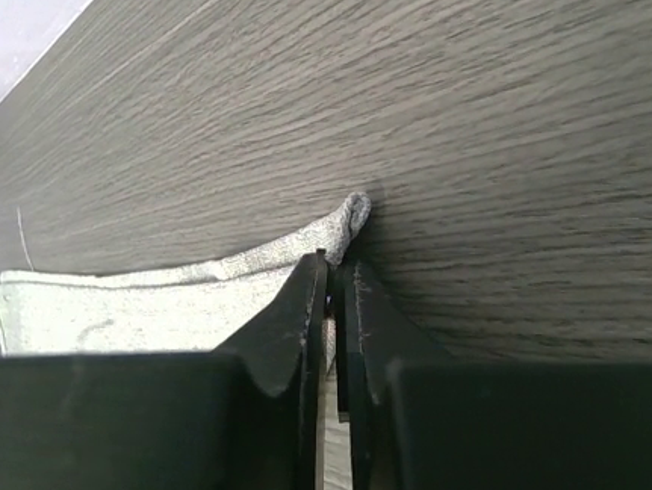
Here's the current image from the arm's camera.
1. Please determine whether pixel (424, 318) is closer to the camera than pixel (41, 23).
Yes
2. Does pixel (265, 58) lie beyond 29 cm of the camera?
No
3. depth from camera for pixel (386, 322)
(Unit: centimeters)
9.9 cm
4. Say which is more distant from the camera: pixel (362, 44) or pixel (522, 403).
Pixel (362, 44)
